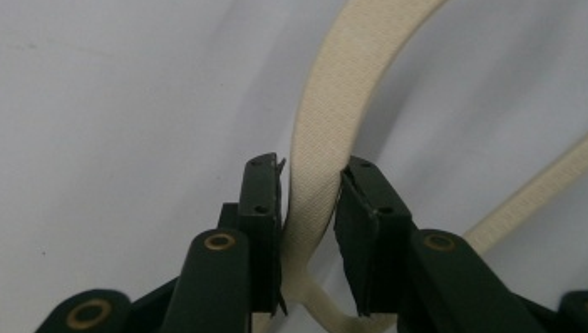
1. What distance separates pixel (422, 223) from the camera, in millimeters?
125 mm.
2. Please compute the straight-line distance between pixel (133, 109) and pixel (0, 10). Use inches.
4.0 in.
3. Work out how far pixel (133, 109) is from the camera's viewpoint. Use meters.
0.151 m.
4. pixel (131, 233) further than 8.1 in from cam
Nope.
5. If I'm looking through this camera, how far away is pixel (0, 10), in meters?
0.174 m.
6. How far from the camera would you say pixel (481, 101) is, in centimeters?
13.2 cm.
